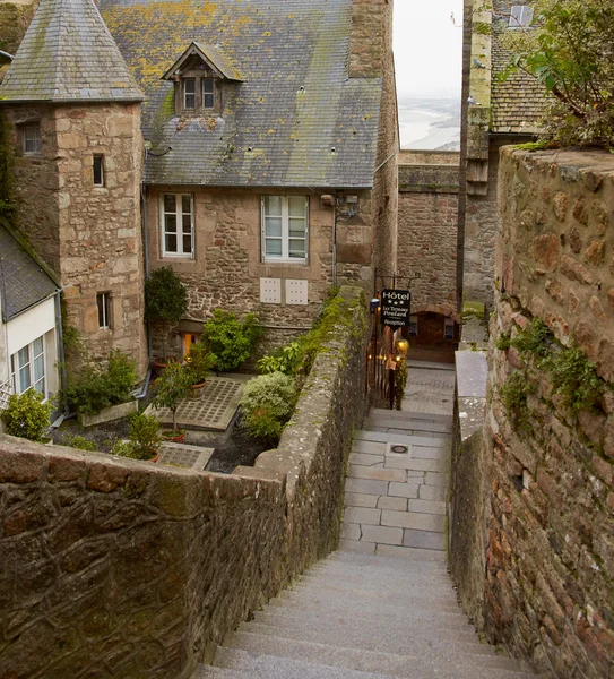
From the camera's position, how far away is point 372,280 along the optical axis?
16.9 meters

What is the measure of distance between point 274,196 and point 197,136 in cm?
196

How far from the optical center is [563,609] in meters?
4.08

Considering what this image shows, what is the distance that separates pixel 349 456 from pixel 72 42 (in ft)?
27.2

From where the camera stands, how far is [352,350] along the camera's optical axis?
1425 centimetres

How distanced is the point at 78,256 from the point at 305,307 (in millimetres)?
4423

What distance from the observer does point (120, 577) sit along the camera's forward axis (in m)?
3.73

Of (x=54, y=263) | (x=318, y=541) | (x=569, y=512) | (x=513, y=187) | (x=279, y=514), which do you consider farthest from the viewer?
(x=54, y=263)

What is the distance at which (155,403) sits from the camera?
14477 mm

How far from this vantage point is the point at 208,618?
457 centimetres

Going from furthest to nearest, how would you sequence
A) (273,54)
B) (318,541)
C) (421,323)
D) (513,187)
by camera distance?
(421,323) → (273,54) → (318,541) → (513,187)

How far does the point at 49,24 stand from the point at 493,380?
38.4ft

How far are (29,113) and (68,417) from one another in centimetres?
507

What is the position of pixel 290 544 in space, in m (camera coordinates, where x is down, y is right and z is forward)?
(1.88, -0.16, 7.82)

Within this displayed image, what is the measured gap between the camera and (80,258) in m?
14.5

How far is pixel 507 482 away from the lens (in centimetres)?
521

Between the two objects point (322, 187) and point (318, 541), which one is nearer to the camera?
point (318, 541)

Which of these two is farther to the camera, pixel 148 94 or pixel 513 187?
pixel 148 94

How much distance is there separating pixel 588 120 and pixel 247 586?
3648mm

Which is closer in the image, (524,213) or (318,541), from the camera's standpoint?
(524,213)

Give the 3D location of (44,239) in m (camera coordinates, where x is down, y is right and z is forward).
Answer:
(-1.67, -4.38, 14.24)

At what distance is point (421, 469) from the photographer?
13391 millimetres

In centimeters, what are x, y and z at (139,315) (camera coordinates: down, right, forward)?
(-45, -310, 1578)
